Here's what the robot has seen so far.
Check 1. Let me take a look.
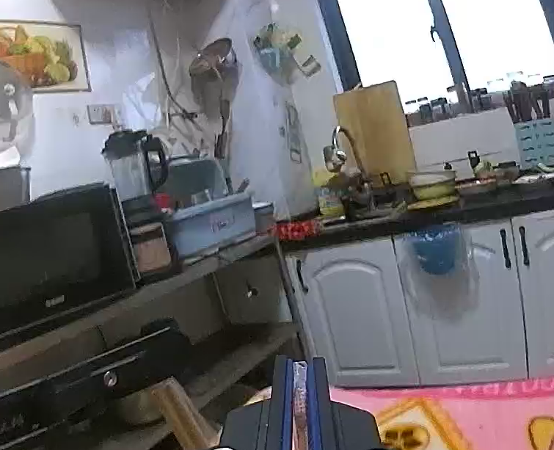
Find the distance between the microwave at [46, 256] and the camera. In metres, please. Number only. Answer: 0.89
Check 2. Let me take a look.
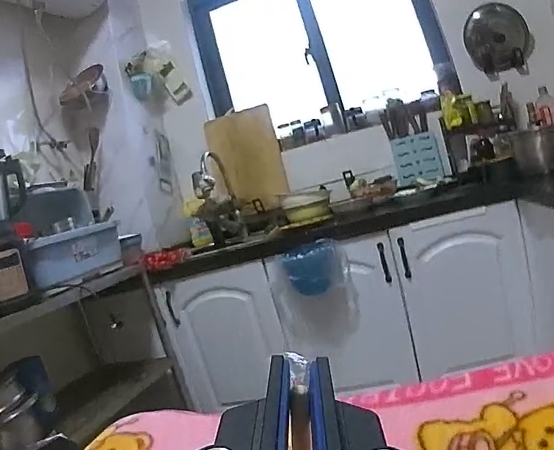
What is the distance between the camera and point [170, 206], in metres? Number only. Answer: 2.00
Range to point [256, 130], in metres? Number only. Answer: 1.96
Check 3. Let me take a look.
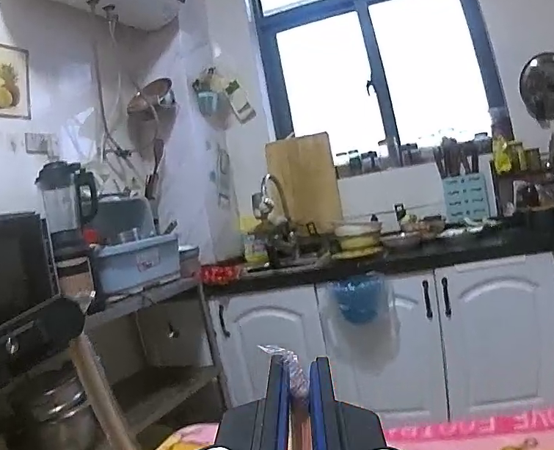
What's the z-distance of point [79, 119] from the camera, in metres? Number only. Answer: 1.67
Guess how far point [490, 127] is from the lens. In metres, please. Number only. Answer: 1.83
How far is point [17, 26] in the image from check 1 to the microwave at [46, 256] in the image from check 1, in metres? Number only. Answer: 0.94
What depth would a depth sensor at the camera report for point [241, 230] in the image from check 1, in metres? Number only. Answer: 1.61
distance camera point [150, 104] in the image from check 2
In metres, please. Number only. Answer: 2.01
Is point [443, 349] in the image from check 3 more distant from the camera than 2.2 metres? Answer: no
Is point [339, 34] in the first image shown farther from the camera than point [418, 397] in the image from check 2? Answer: yes
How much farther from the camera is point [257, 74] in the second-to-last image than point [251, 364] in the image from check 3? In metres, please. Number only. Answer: 0.44
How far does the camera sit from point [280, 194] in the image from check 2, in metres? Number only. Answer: 1.92
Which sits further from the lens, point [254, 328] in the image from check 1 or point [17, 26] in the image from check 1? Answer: point [254, 328] in the image from check 1
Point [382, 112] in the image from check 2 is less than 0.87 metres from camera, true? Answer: no
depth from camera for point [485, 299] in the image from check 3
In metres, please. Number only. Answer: 1.31
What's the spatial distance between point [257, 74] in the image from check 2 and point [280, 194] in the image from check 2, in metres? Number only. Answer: 0.62
